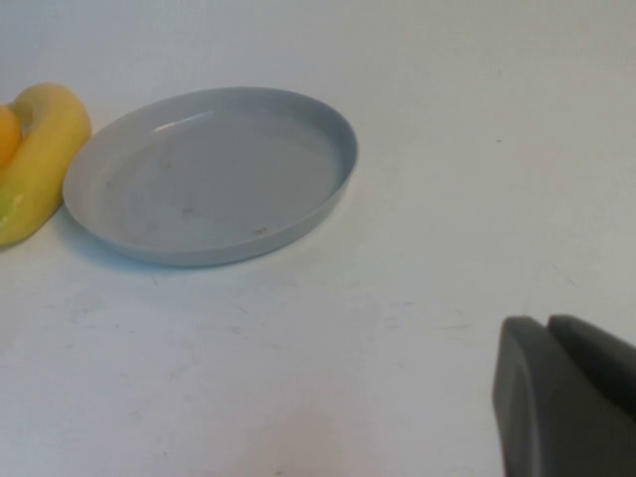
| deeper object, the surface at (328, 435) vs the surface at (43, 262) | surface at (43, 262) |
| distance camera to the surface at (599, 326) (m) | 0.294 |
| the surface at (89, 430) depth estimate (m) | 0.277 |
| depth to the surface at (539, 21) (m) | 0.563 |
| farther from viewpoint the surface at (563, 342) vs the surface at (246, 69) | surface at (246, 69) |
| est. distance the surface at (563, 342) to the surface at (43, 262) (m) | 0.338 |
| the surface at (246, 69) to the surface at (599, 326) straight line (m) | 0.380 |
